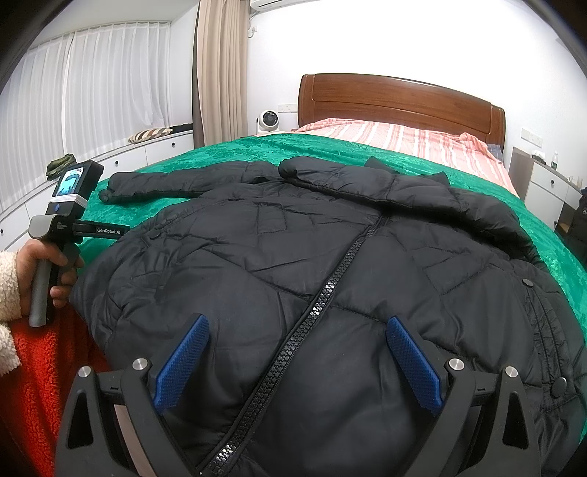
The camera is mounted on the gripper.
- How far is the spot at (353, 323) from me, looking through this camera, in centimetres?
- The camera is 12cm from the spot at (353, 323).
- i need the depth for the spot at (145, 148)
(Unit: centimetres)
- That's 165cm.
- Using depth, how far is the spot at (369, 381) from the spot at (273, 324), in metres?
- Best guess: 0.06m.
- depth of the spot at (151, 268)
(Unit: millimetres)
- 183mm, roughly.
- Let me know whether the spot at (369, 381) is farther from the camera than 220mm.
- no
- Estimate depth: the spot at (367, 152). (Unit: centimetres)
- 92cm from the camera.
